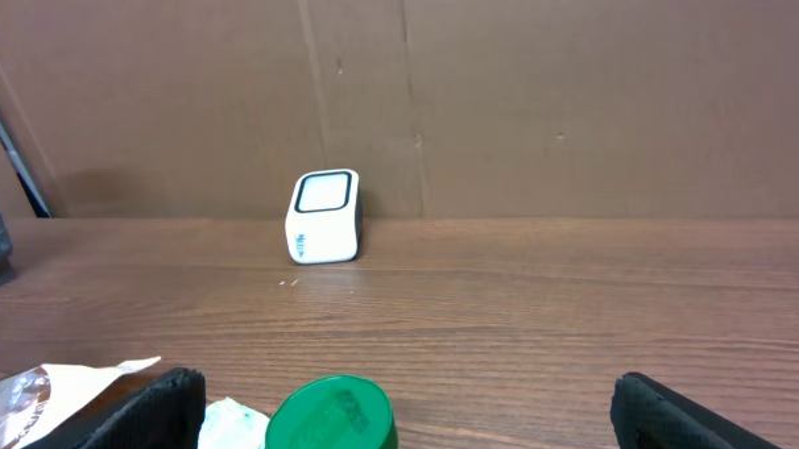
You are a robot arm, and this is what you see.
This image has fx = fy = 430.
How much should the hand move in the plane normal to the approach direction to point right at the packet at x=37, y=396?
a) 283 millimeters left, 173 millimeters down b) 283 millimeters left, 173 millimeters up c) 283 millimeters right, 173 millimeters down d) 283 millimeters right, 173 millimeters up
a
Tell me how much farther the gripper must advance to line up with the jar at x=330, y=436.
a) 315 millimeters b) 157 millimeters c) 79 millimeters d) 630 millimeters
c
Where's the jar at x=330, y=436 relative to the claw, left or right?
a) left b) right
a
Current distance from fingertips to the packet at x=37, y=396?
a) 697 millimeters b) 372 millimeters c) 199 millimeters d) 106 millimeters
b
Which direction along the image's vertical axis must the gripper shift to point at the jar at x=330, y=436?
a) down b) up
a
